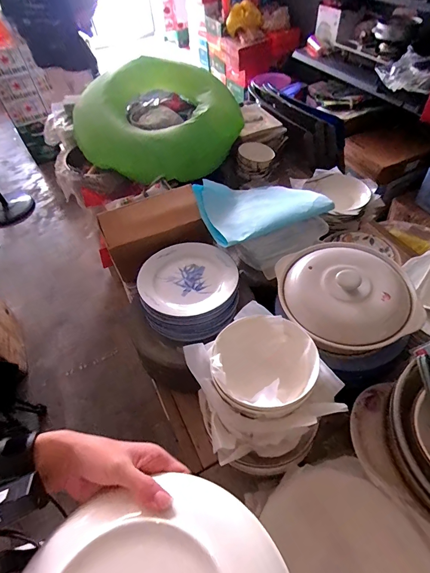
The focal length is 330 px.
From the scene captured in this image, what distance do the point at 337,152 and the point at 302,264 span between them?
88.9cm

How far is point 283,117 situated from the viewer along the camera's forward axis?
1.22 meters

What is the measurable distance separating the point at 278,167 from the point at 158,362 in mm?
887

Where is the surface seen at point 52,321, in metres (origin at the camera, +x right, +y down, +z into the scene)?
(-0.954, 0.203, 1.938)

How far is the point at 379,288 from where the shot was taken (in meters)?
0.56

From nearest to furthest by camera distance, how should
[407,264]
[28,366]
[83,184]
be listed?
[407,264], [83,184], [28,366]

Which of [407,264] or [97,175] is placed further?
[97,175]

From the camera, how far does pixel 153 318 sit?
0.64m

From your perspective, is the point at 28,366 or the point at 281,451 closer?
the point at 281,451

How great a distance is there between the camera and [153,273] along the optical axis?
694 millimetres

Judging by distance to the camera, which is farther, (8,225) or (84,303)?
(8,225)

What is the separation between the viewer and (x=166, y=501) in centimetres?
30.1

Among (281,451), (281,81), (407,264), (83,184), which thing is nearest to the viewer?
(281,451)

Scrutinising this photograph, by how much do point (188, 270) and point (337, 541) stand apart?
20.60 inches

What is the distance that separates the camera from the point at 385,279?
0.57m

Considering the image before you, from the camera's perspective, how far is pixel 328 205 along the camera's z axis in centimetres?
75.0

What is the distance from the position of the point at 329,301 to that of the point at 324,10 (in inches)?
95.52

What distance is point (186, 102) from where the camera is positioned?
3.982 feet

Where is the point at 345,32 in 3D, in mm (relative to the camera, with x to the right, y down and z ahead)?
(821, -1606, 2082)

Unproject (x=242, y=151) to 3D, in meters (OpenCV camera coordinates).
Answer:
(0.089, -0.437, 1.070)

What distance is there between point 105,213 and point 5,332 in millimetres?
1252

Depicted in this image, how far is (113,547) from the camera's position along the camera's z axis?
0.918 ft

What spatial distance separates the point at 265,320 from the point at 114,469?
30.3cm
